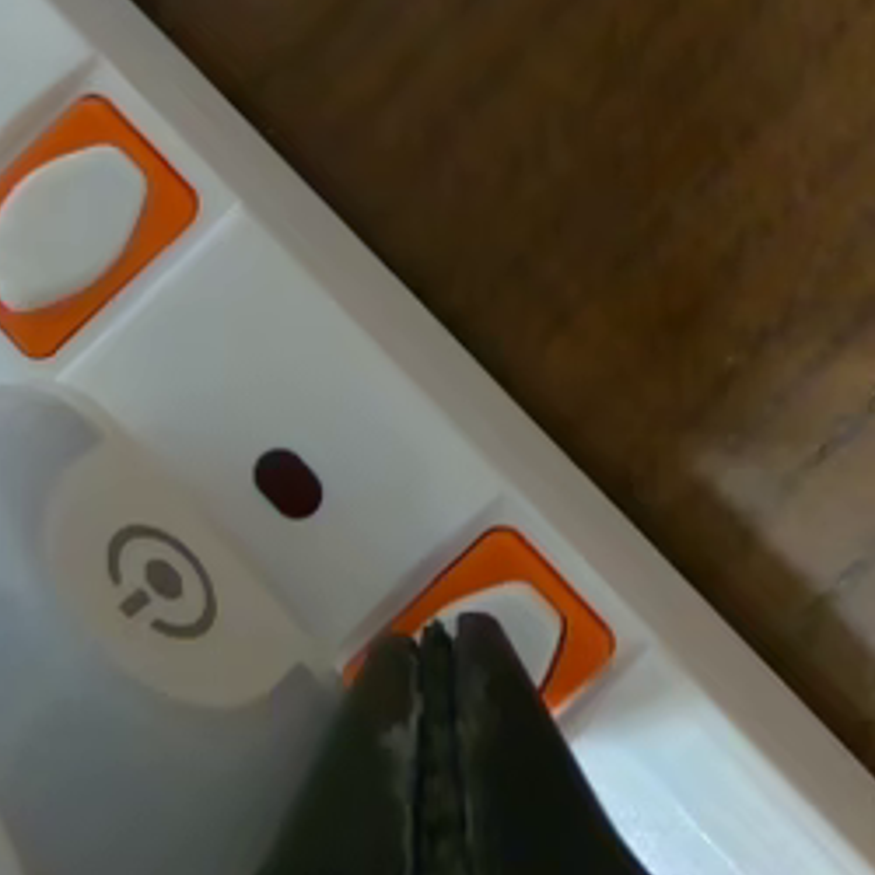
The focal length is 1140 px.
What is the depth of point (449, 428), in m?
0.100
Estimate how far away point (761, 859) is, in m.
0.097
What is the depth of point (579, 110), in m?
0.109
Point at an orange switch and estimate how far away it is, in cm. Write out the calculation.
Location: (85, 208)
Endpoints: (9, 168), (121, 284)
Span in the image = √((121 − 9)² + (284 − 168)²) = 161 px
Actual span ≈ 1.4 cm
Depth = focal length × actual span ÷ span in the image = 1140 × 1.4 ÷ 161 = 9.9 cm
